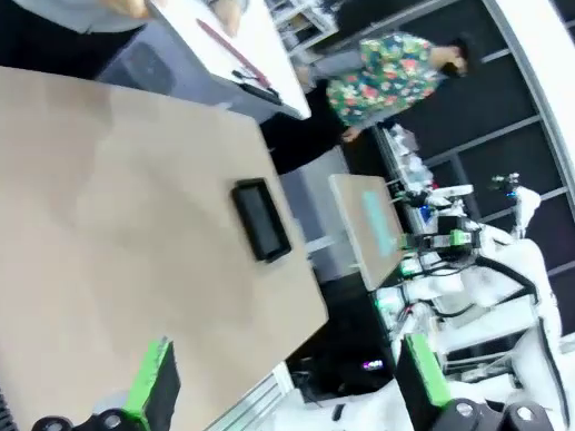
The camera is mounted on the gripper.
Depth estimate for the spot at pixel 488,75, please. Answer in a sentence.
The spot at pixel 488,75 appears at a camera distance of 398.5 centimetres.

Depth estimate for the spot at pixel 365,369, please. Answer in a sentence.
The spot at pixel 365,369 appears at a camera distance of 252.6 centimetres.

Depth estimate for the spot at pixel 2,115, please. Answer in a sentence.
The spot at pixel 2,115 appears at a camera distance of 43.2 centimetres.

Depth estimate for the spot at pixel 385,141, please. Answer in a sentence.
The spot at pixel 385,141 appears at a camera distance of 423.7 centimetres.

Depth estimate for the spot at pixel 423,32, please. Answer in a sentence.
The spot at pixel 423,32 appears at a camera distance of 420.6 centimetres.

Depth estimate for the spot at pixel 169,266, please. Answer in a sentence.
The spot at pixel 169,266 appears at a camera distance of 62.6 centimetres.

